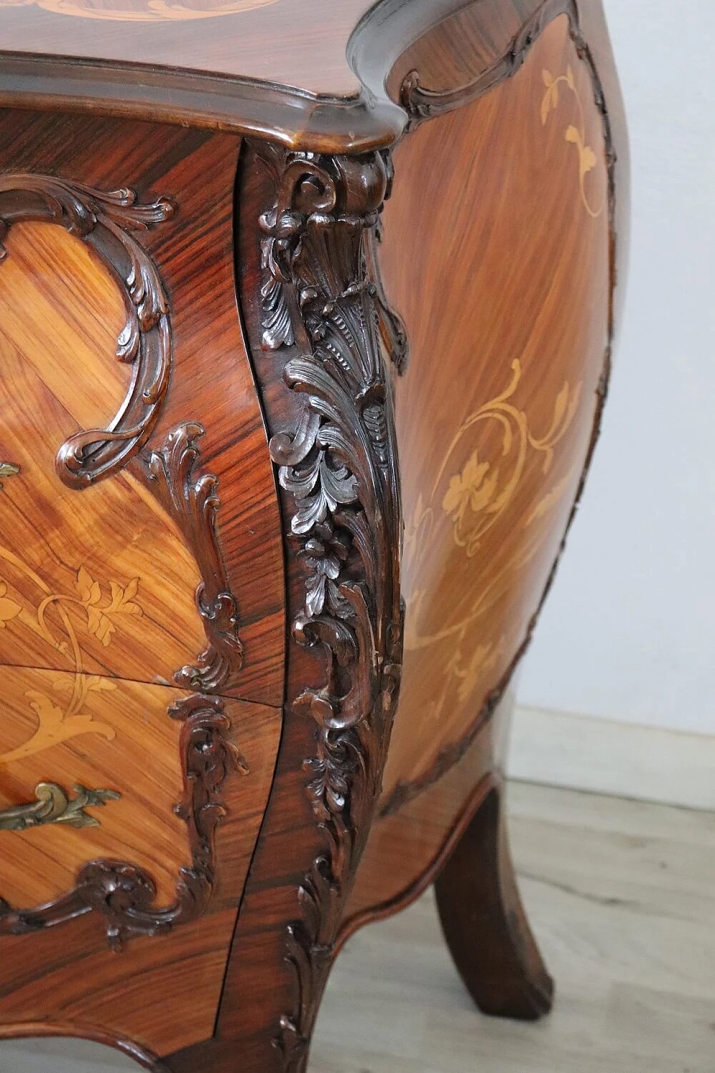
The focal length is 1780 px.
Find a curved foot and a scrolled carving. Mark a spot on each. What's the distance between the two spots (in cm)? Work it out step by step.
Curved foot: pixel (492, 920), depth ≈ 187.0 cm
Scrolled carving: pixel (207, 552), depth ≈ 115.7 cm
Offset across the image ≈ 46.0 cm
Depth offset = 187.0 - 115.7 = 71.3 cm
Total distance = √(offset across the image² + depth offset²) = √(46.0² + 71.3²) = 84.9 cm
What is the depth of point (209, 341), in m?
1.117
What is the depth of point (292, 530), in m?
1.137
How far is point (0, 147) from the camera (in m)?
1.096
